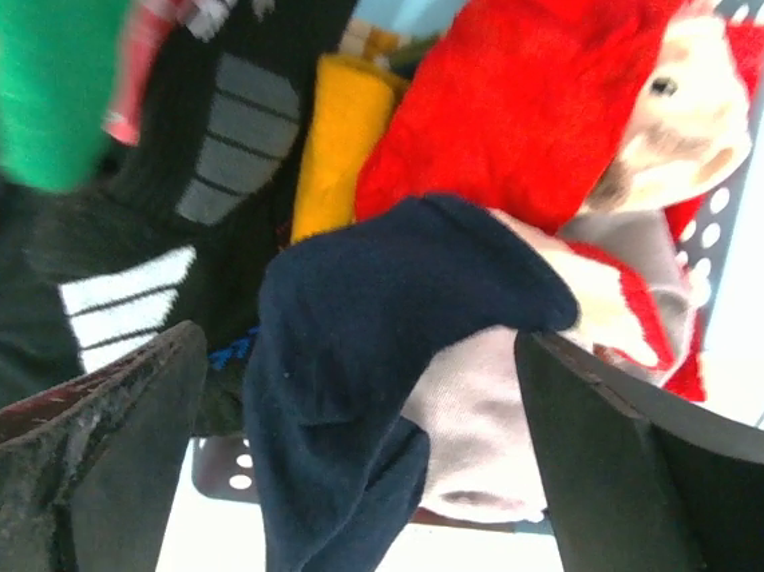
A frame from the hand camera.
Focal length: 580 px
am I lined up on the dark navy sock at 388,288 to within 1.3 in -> yes
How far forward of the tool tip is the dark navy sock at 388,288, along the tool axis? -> Roughly 6 mm.
